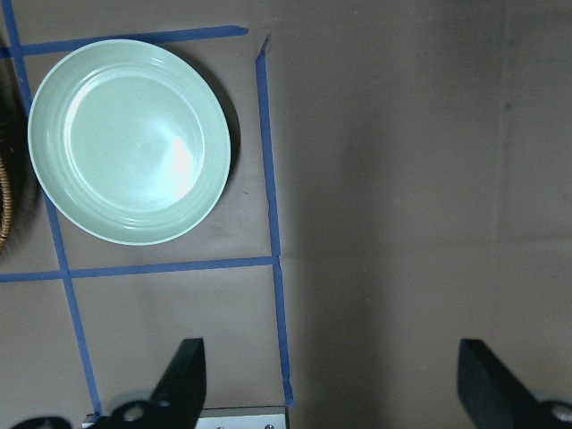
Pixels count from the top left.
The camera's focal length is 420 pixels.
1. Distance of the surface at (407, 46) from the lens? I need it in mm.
399 mm.
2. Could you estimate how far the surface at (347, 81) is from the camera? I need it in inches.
16.1 in.
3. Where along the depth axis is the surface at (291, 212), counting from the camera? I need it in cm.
45.0 cm.
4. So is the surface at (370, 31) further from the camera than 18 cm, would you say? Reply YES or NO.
YES.
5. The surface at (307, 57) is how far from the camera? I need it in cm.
40.2 cm.
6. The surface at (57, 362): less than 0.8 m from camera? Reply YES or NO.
YES.
